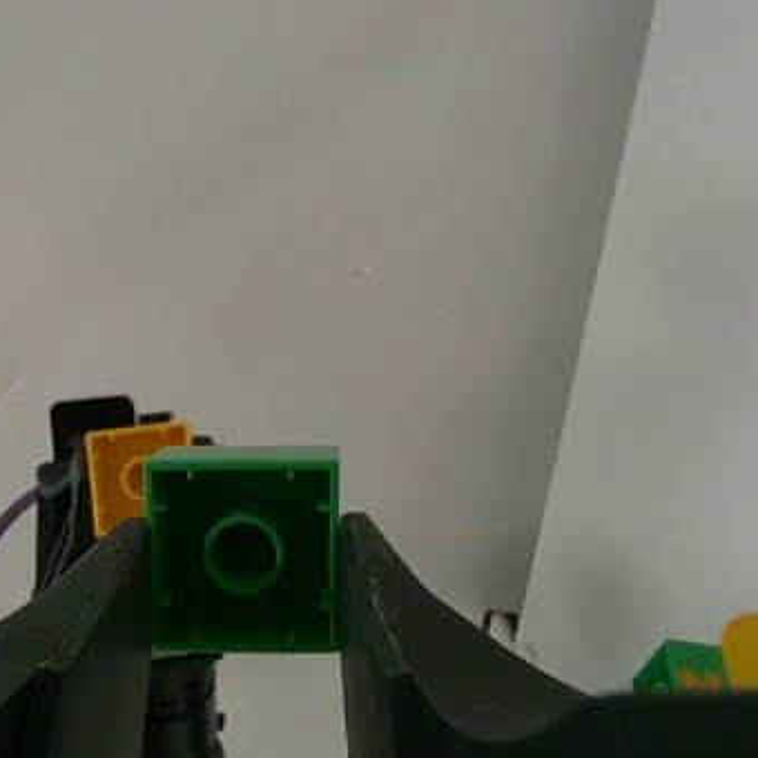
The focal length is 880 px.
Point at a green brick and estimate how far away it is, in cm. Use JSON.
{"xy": [244, 520], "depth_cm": 13.6}
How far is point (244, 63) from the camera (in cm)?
66.7
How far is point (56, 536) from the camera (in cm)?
35.8
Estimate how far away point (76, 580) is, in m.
0.110
